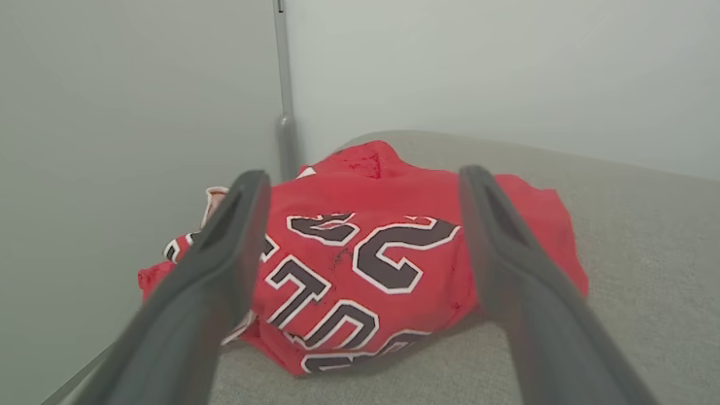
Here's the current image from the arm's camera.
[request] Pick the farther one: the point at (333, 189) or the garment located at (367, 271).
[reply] the point at (333, 189)
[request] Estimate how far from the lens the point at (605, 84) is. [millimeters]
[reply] about 630 millimeters
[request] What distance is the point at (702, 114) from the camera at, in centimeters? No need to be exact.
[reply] about 59 centimeters
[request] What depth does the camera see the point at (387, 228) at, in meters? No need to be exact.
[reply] about 0.30 meters
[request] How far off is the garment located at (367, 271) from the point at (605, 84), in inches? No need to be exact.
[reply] about 21 inches
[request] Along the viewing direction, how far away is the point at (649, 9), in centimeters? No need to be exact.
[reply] about 56 centimeters
